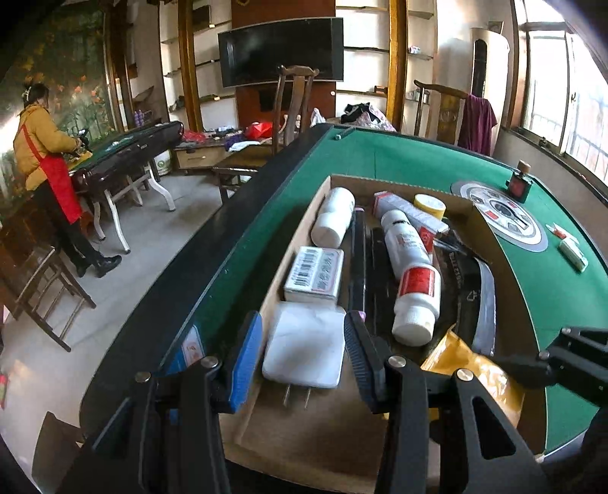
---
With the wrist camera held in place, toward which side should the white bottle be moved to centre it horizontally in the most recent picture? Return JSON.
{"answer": "left"}
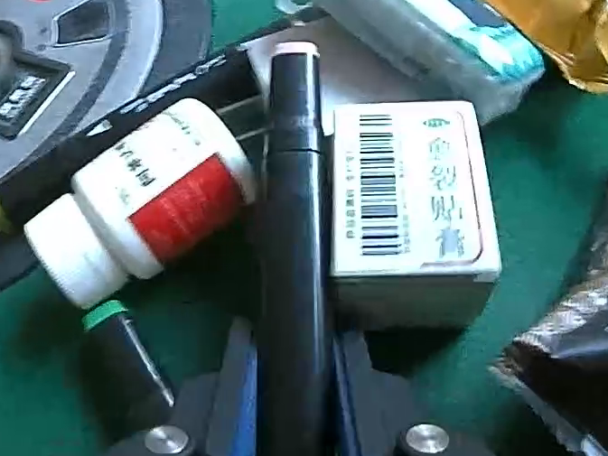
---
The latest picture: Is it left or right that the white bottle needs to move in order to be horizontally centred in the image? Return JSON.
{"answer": "right"}
